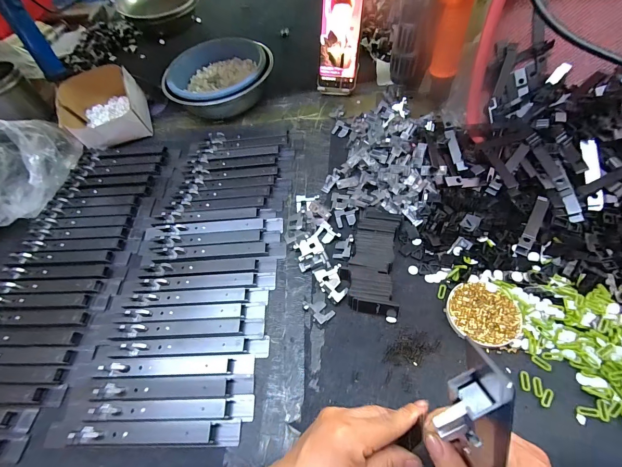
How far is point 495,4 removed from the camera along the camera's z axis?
1.326ft

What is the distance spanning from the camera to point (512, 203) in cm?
43.1

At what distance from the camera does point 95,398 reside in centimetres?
35.1

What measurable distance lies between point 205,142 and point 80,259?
0.277m

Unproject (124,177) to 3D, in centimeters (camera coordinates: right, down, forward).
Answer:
(-34.3, -10.2, 56.9)

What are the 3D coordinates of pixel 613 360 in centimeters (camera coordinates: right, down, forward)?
(30.3, 12.7, 31.0)

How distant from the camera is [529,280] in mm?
364

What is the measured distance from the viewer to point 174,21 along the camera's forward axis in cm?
84.9

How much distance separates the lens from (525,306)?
0.352 meters

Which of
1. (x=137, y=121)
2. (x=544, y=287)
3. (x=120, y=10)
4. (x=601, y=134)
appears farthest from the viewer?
(x=120, y=10)

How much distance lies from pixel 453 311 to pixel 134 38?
3.400 ft

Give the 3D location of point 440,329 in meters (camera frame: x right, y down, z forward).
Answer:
(0.151, 0.111, 0.361)

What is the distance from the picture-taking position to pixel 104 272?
457 millimetres

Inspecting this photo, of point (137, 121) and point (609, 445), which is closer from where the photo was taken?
point (609, 445)

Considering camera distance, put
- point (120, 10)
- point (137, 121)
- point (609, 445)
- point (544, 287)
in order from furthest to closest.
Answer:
1. point (120, 10)
2. point (137, 121)
3. point (544, 287)
4. point (609, 445)

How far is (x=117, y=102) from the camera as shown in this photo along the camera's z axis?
26.11 inches

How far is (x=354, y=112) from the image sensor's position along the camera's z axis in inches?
24.12

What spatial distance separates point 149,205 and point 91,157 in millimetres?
180

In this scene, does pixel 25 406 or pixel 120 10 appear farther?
pixel 120 10

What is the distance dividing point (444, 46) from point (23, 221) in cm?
70.0

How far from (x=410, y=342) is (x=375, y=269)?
9.5 cm

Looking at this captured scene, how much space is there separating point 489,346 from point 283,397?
0.231 m
